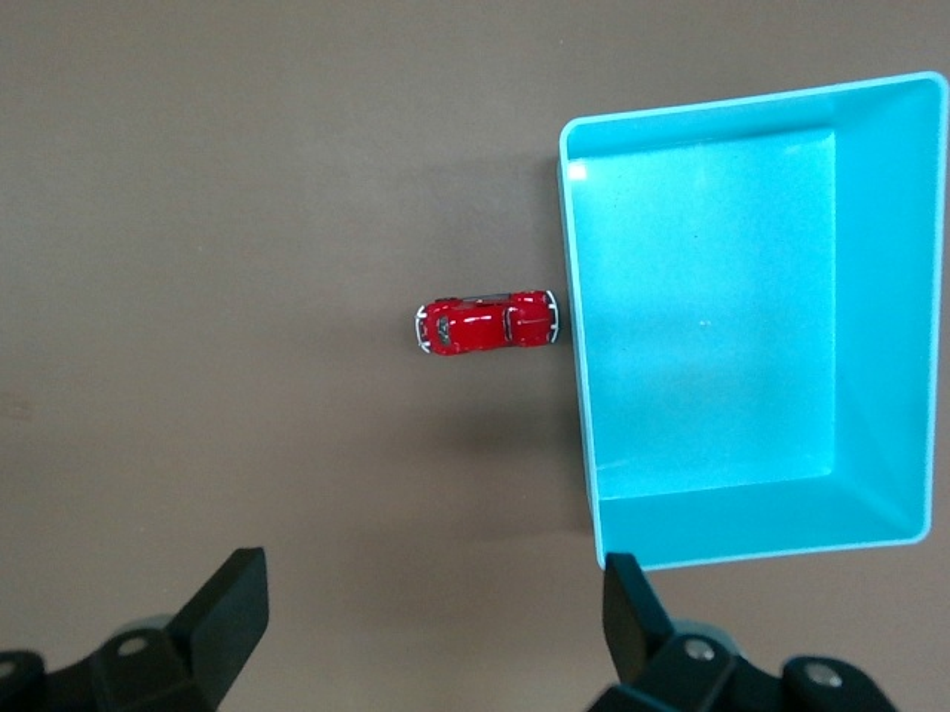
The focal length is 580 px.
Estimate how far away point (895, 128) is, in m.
0.39
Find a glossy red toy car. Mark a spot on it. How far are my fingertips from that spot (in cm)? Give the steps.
Where the fingertips would meet: pixel (440, 567), depth ≈ 16.4 cm
Glossy red toy car: pixel (453, 325), depth ≈ 45.1 cm
Forward = object depth − fingertip depth = 45.1 − 16.4 = 28.7 cm
Right of the fingertips ≈ -0.9 cm
Down from the fingertips ≈ -8.5 cm
Straight-line distance = √(forward² + right² + down²) = √(28.7² + (-0.9)² + (-8.5)²) = 29.9 cm
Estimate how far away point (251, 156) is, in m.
0.46
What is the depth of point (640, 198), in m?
0.46
